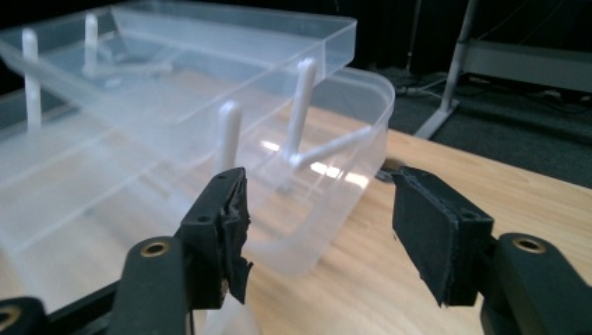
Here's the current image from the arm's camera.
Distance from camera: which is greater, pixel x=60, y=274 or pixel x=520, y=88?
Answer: pixel x=520, y=88
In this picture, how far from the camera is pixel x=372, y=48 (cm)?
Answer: 210
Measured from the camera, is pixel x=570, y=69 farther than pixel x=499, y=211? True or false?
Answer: true
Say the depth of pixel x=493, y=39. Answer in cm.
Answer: 155
